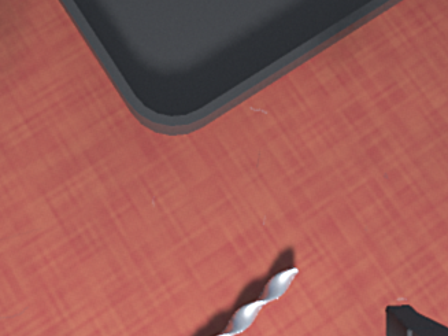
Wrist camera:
Question: how far to the drill bit seen at (233, 327) from the fingertips
In centimetres, please. Format: JSON
Answer: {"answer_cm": 7.3}

Question: Given the gripper's current pointing direction, how far ahead of the fingertips is point (344, 150)? In centimetres, please. Format: JSON
Answer: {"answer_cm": 9.0}

Question: Is point (344, 150) left or right of the gripper, and by how much? In centimetres, please. Format: JSON Use signs: + is right.
Answer: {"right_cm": 6.7}

